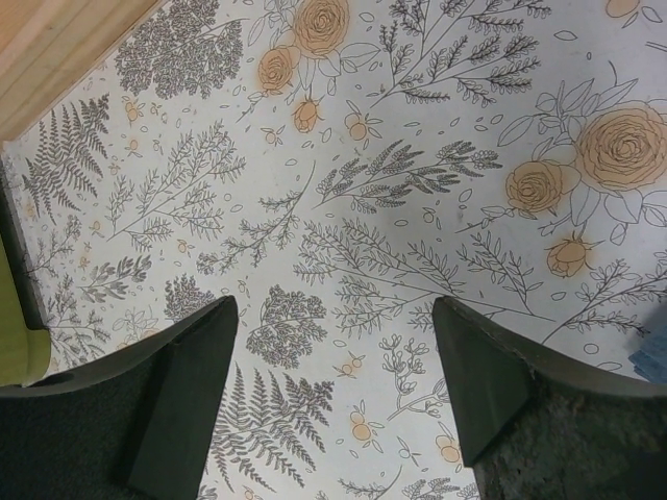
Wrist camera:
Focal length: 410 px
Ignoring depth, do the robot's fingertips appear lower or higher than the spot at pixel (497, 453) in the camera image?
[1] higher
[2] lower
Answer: 1
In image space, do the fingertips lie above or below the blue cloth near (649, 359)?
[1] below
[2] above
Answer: 2
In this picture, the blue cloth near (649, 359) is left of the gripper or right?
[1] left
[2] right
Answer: 2
